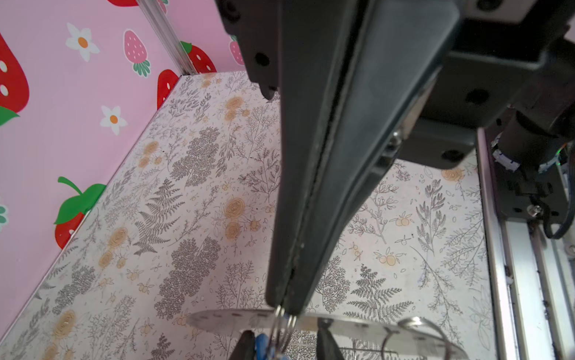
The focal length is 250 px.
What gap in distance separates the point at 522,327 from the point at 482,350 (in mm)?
49

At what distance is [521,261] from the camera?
28.6 centimetres

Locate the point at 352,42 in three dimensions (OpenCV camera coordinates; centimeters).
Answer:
(1.6, -3.2, 6.5)

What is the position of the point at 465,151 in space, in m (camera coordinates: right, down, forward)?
(0.070, -0.010, 0.099)

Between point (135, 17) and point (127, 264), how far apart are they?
1.890ft

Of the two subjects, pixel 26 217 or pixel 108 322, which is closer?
pixel 108 322

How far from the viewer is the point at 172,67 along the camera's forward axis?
30.12 inches

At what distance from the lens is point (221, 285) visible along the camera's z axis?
0.360 m

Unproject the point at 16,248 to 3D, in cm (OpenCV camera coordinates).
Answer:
(-49.9, 11.8, 44.3)

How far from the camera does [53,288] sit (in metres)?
0.435

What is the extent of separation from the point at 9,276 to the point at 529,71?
705mm

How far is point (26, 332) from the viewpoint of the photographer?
1.301 feet

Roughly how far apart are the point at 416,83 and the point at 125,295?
0.487 meters

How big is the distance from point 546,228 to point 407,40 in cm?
37.1

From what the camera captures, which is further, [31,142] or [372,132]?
[31,142]

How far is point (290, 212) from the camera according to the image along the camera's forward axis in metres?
0.062

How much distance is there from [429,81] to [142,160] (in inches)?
24.90

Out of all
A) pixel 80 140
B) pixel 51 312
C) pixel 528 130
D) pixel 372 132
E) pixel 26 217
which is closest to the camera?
pixel 372 132

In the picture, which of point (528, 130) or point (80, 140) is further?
point (80, 140)

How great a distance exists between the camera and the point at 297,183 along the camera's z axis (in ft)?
0.205

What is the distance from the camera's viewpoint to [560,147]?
305mm

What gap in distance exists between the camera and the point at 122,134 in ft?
2.050

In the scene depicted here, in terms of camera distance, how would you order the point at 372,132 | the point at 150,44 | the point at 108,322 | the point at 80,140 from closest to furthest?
the point at 372,132 → the point at 108,322 → the point at 80,140 → the point at 150,44
